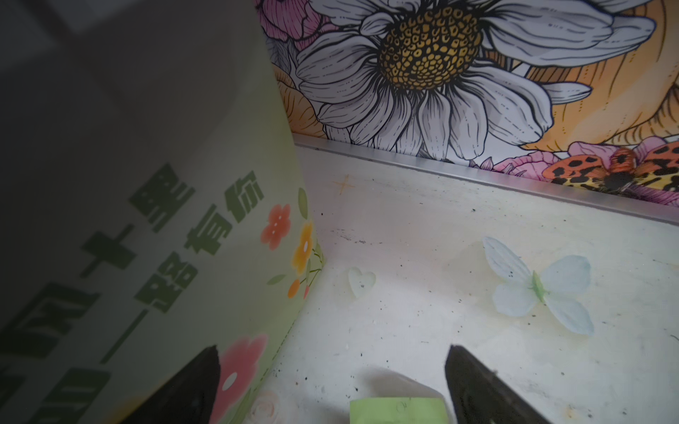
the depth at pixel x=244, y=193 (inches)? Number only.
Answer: 4.6
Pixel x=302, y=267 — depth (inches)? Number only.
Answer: 8.1
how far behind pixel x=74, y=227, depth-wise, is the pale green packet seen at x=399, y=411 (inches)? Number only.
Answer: 5.4
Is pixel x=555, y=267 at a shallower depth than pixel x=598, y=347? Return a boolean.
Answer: false
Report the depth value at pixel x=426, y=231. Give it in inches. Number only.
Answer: 11.8
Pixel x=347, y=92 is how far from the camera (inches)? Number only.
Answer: 13.1
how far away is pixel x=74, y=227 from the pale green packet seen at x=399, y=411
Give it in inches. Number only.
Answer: 9.4
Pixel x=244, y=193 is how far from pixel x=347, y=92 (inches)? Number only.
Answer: 10.8
